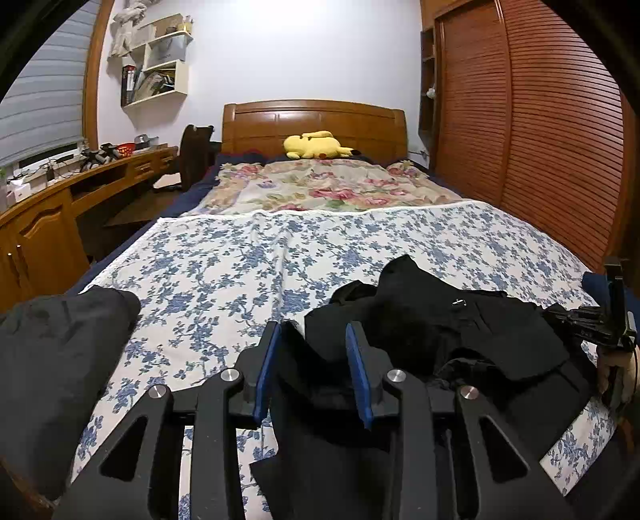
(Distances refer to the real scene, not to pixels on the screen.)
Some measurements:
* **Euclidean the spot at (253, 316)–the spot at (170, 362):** 5.5 in.
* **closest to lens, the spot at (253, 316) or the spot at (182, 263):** The spot at (253, 316).
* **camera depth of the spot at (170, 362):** 10.5 in.
